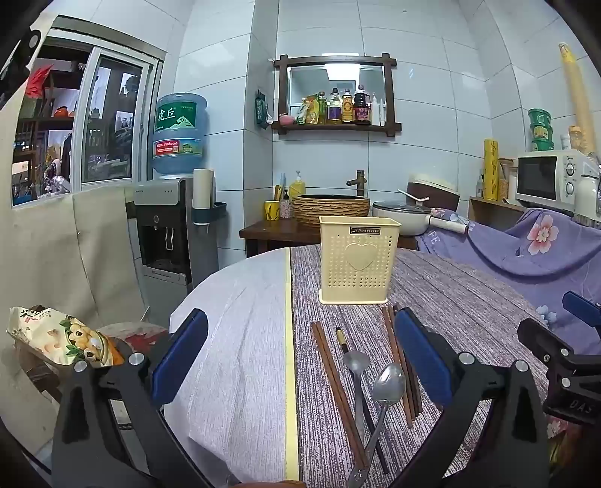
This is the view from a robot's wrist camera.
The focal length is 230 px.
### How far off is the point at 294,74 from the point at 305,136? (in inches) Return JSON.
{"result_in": 18.3}

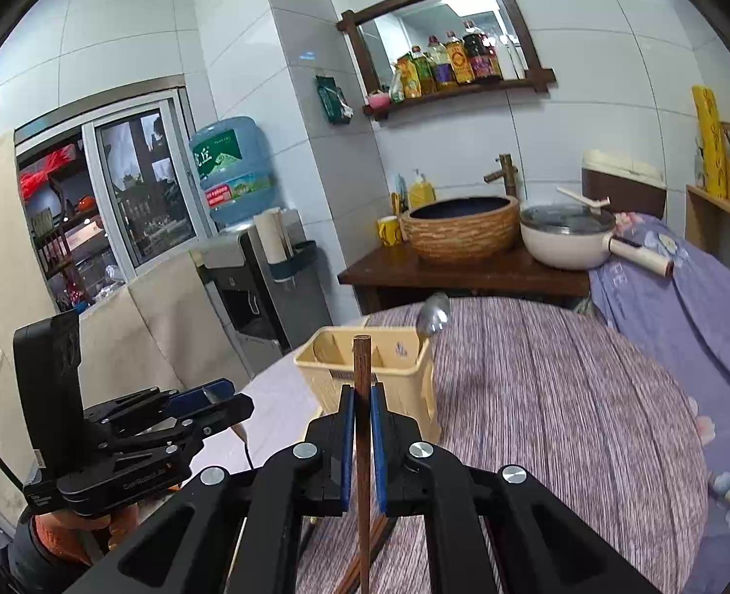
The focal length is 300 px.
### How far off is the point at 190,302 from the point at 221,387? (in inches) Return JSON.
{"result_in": 41.6}

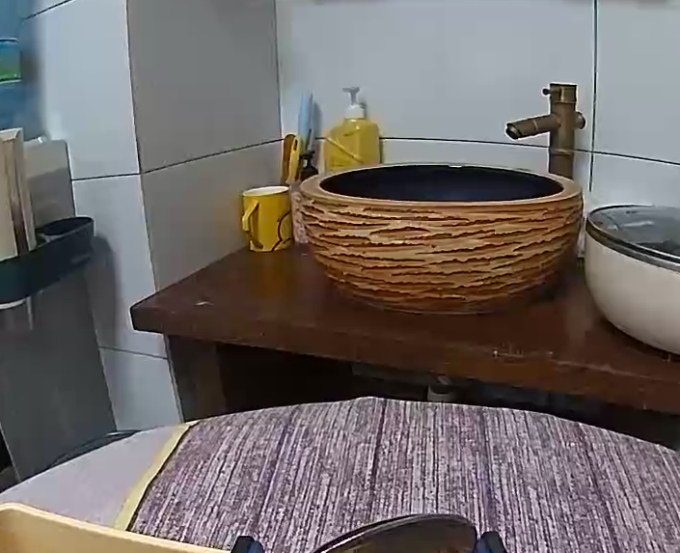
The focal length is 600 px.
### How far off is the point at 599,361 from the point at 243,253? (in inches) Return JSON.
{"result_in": 25.7}

